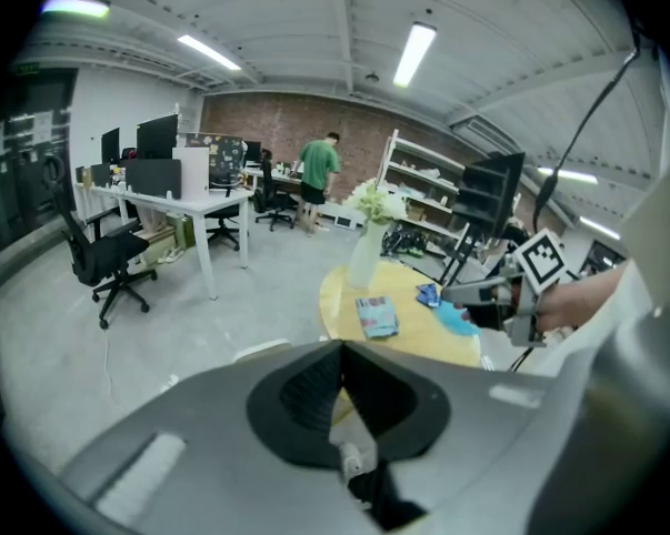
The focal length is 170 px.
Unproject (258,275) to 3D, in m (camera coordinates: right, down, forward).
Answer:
(-0.750, 0.086, 1.562)

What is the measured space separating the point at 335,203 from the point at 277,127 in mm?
2121

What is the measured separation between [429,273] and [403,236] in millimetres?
756

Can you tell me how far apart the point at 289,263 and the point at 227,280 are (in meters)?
0.69

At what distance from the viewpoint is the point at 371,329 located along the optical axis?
43.0 cm

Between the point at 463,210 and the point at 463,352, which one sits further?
the point at 463,210

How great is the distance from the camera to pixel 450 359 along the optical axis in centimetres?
38.9

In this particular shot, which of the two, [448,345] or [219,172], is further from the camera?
[219,172]

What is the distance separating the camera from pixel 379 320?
0.46 metres

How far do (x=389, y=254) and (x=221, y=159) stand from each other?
2.48 m

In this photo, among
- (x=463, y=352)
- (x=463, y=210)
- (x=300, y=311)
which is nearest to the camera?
(x=463, y=352)

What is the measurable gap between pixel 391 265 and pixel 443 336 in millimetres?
407

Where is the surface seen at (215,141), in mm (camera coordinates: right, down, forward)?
(-754, -771, 749)

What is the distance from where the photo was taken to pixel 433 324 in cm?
49.8

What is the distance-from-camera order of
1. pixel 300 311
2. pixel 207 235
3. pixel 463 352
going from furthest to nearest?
pixel 207 235 > pixel 300 311 > pixel 463 352

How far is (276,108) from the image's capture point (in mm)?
2568

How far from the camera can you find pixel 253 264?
66.46 inches

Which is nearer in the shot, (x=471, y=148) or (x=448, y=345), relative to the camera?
(x=448, y=345)

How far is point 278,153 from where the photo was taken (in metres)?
3.06

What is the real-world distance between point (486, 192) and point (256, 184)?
3.57 metres

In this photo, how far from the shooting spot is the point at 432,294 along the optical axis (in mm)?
587

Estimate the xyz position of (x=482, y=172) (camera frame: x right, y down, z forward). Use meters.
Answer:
(1.583, -1.001, 1.267)

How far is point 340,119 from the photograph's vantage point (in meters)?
2.65
